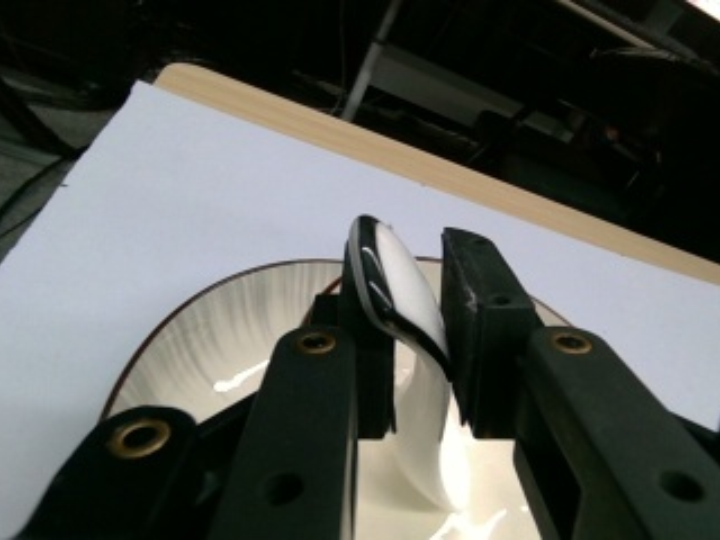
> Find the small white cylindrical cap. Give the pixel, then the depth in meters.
I don't see any small white cylindrical cap in this image.
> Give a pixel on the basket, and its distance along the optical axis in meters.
I can't see the basket here.
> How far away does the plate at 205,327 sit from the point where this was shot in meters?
Roughly 0.17 meters.
